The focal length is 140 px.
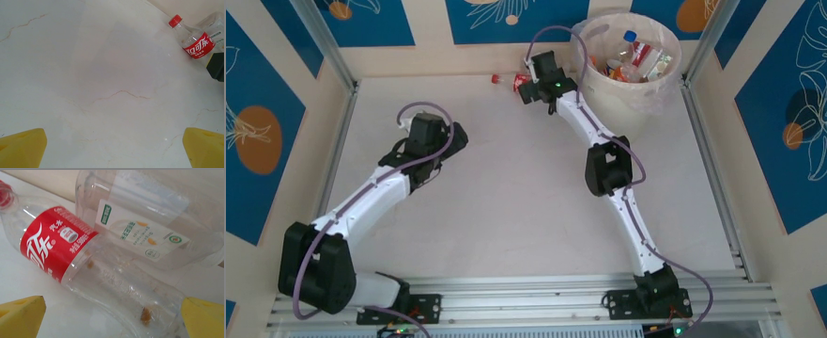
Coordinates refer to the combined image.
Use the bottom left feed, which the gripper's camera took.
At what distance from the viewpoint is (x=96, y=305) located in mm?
154

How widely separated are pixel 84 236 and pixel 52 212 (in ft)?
0.11

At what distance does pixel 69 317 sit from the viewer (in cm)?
14.4

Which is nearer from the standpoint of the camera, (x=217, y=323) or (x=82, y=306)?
(x=217, y=323)

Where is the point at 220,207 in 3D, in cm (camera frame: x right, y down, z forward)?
(11.3, -4.8, 14.1)

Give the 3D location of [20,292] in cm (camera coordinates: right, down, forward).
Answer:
(-9.5, 4.1, 14.3)

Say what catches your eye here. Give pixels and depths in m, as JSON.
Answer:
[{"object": "red label", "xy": [52, 246], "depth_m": 0.108}]

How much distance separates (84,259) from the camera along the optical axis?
0.374 feet

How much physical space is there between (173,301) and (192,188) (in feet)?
0.43

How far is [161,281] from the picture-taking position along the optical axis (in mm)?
181

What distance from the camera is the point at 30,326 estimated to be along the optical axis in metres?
0.08

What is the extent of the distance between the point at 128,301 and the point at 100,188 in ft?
0.41

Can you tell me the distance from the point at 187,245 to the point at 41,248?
13.5 cm

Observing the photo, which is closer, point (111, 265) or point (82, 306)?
point (82, 306)

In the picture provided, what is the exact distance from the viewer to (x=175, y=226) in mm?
127

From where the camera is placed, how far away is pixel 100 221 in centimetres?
14.1

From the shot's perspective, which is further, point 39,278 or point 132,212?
point 39,278

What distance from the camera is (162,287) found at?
0.18 meters
